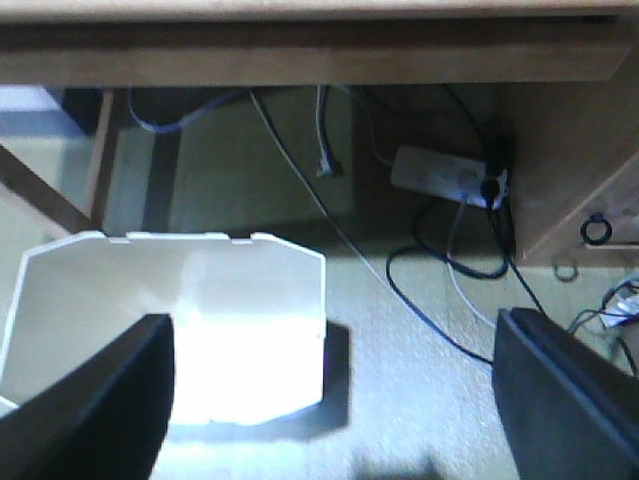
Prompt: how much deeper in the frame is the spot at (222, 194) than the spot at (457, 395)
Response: ~16.4 cm

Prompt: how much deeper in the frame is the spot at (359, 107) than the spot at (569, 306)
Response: ~17.7 cm

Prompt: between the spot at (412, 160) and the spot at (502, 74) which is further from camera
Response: the spot at (412, 160)

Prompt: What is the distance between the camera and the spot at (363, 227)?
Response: ~112.1 cm

